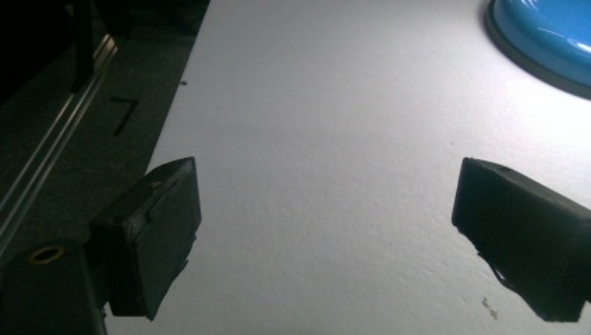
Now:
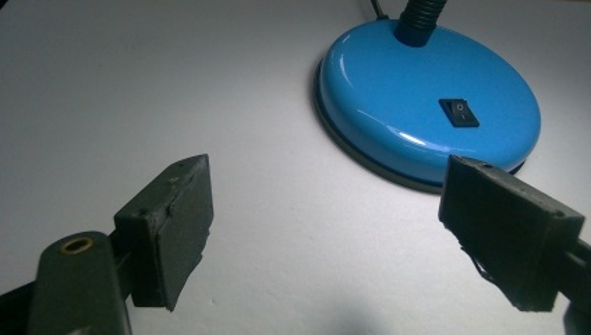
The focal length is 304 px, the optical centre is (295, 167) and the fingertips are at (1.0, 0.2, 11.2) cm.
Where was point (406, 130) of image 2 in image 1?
[584, 40]
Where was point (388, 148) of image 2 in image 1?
[574, 62]
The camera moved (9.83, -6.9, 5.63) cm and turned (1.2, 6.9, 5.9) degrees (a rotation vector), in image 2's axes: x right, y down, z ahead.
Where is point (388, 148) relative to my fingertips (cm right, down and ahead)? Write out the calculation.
Same point in image 1: (574, 62)
Lens distortion: small
Corrected for the turn = (574, 62) rotated by (-1.2, -6.9, -5.9) degrees = (501, 55)
Parallax in x = 501 − 388 = 113 px
Pixels from centre = 501 − 295 = 206 px
Depth = (focal length × move right − pixels from centre × move ahead) ÷ parallax = (304 × 9.83 − 206 × 5.63) ÷ 113 = (2988.32 − 1159.78) ÷ 113 = 1828.54 ÷ 113 = 16.2 cm
Right of the camera = (x − centre x) × depth ÷ focal length = (388 − 295) × 16.2 ÷ 304 = 5.0 cm
Down from the camera = (y − centre y) × depth ÷ focal length = (148 − 167) × 16.2 ÷ 304 = -1.0 cm
From the fingertips = (right, down, depth) − fingertips = (5.0, -1.0, 16.2) − (1.0, 0.2, 11.2) = (4.0, -1.2, 5.0) cm
Would closing now pinch that exact spot? no
